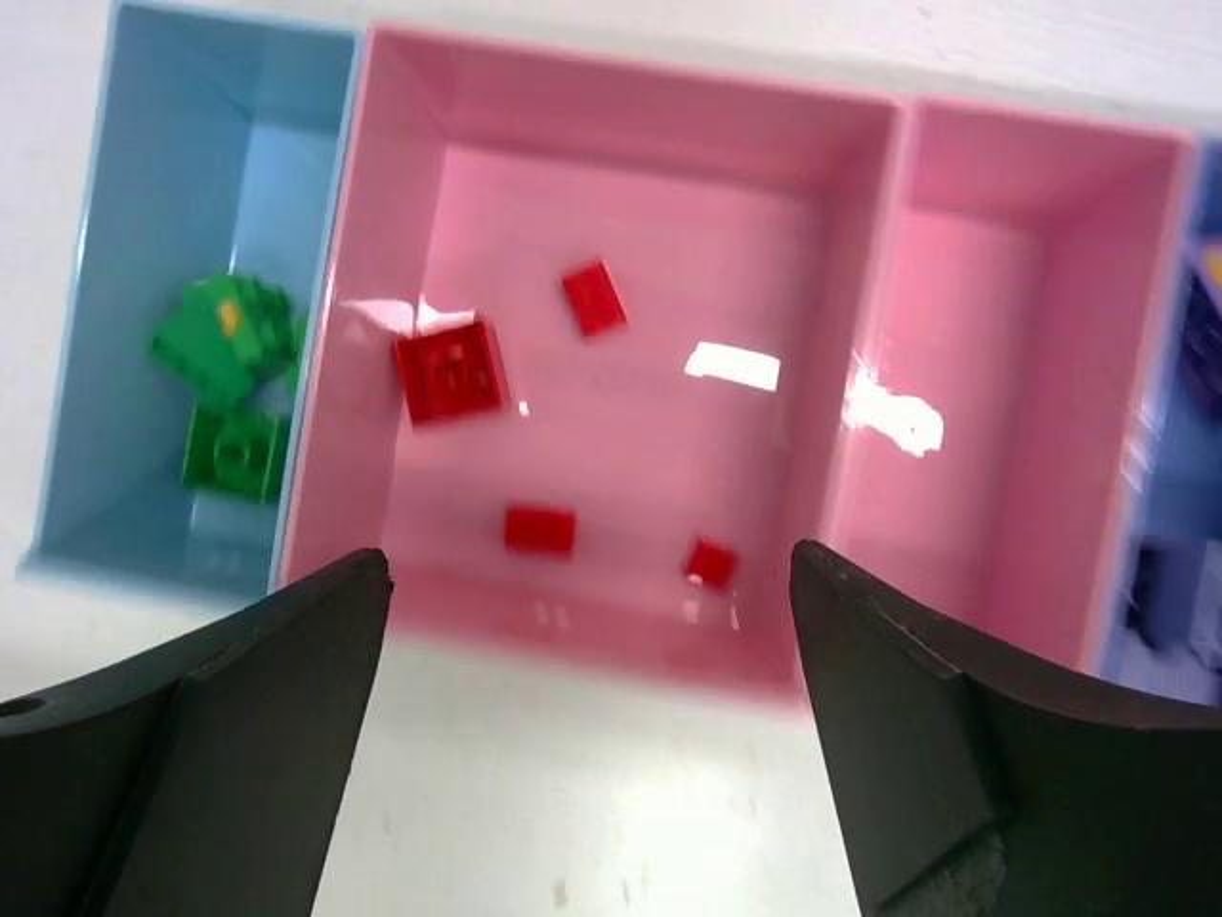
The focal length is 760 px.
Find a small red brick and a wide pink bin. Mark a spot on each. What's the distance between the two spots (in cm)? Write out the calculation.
Small red brick: at (711, 564), depth ≈ 26.9 cm
Wide pink bin: at (799, 239), depth ≈ 26.5 cm
Offset across the image ≈ 11.9 cm
Depth offset = 26.9 - 26.5 = 0.4 cm
Distance = √(offset across the image² + depth offset²) = √(11.9² + 0.4²) = 11.9 cm
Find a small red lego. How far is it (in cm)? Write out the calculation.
Location: (592, 295)
Edge pixels: (581, 270), (607, 331)
Apparent size = √((607 - 581)² + (331 - 270)²) = 66 px
Actual size ≈ 2.3 cm
Distance = focal length · actual size / apparent size = 760 · 2.3 / 66 = 26.5 cm
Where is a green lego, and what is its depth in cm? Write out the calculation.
Location: (235, 447)
Edge pixels: (229, 491), (243, 408)
Apparent size = √((243 - 229)² + (491 - 408)²) = 84 px
Actual size ≈ 2.9 cm
Distance = focal length · actual size / apparent size = 760 · 2.9 / 84 = 26.2 cm
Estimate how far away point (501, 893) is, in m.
0.28
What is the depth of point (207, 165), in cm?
25.6
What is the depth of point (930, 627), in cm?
9.7
